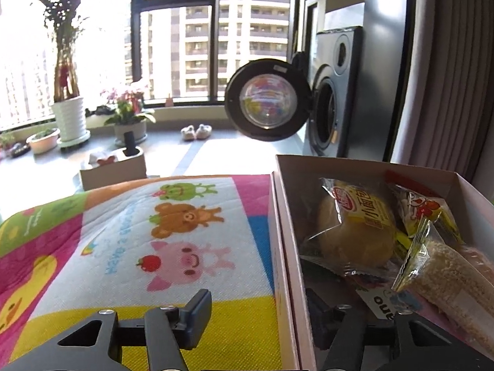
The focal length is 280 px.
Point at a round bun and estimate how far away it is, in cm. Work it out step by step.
Position in the image: (353, 242)
Edge pixels: (338, 265), (360, 220)
Size in pixels = √((360 - 338)² + (265 - 220)²) = 50 px
Actual size ≈ 3.3 cm
Depth = focal length × actual size / size in pixels = 280 × 3.3 / 50 = 18.5 cm
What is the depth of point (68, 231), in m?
0.307
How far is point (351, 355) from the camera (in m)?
0.069
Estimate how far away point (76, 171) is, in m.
1.623
